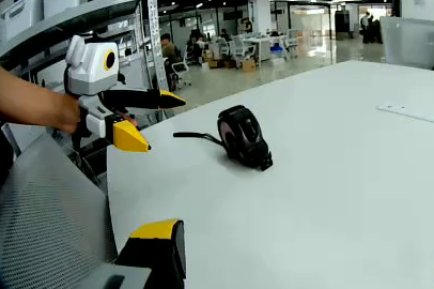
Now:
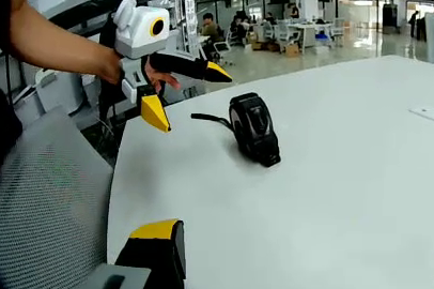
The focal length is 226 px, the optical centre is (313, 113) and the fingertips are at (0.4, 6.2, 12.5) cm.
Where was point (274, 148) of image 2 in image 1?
[266, 153]
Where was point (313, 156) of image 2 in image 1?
[301, 157]
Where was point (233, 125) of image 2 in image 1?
[222, 138]
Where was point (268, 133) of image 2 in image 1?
[259, 140]
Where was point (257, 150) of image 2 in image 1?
[250, 156]
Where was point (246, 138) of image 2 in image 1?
[238, 147]
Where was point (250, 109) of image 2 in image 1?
[242, 120]
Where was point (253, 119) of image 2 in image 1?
[246, 128]
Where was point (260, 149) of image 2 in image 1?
[253, 155]
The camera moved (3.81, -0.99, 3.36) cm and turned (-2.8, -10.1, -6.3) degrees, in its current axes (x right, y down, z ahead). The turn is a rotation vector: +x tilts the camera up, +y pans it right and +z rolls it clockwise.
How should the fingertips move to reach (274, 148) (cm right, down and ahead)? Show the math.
Match in image 1: (266, 153)
Lens distortion: small
Corrected for the turn = (266, 153) rotated by (2.8, 10.1, 6.3) degrees = (303, 138)
Shift in x = 303 - 274 = 29 px
Pixels from centre = 303 - 313 = -10 px
Depth = (focal length * move right - pixels from centre * move ahead) / shift = (226 * 3.81 - (-10) * 3.36) / 29 = (861.06 - (-33.6)) / 29 = 894.66 / 29 = 30.9 cm
Right of the camera ≈ -5.5 cm
Down from the camera ≈ 4.9 cm
Offset = (right, down, depth) - fingertips = (-5.5, 4.9, 30.9) - (0.4, 6.2, 12.5) = (-5.9, -1.3, 18.4) cm
Between the fingers? no
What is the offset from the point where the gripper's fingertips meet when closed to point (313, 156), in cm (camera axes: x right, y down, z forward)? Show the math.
Match in image 1: (301, 157)
Lens distortion: small
Corrected for the turn = (301, 157) rotated by (2.8, 10.1, 6.3) degrees = (337, 146)
Shift in x = 337 - 313 = 24 px
Pixels from centre = 337 - 313 = 24 px
Depth = (focal length * move right - pixels from centre * move ahead) / shift = (226 * 3.81 - 24 * 3.36) / 24 = (861.06 - 80.64) / 24 = 780.42 / 24 = 32.5 cm
Right of the camera = (x - centre x) * depth / focal length = (313 - 313) * 32.5 / 226 = 0.0 cm
Down from the camera = (y - centre y) * depth / focal length = (156 - 113) * 32.5 / 226 = 6.2 cm
Offset = (right, down, depth) - fingertips = (0.0, 6.2, 32.5) - (0.4, 6.2, 12.5) = (-0.4, 0.0, 20.0) cm
Between the fingers? no
